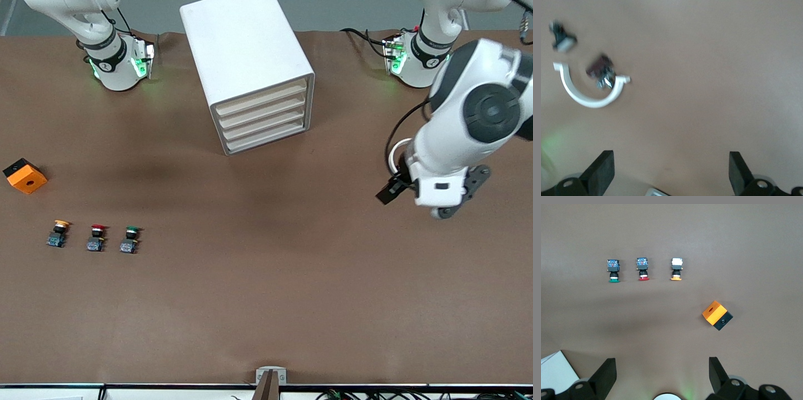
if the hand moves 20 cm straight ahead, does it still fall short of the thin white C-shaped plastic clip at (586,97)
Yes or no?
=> yes
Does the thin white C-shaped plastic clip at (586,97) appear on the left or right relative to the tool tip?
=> left
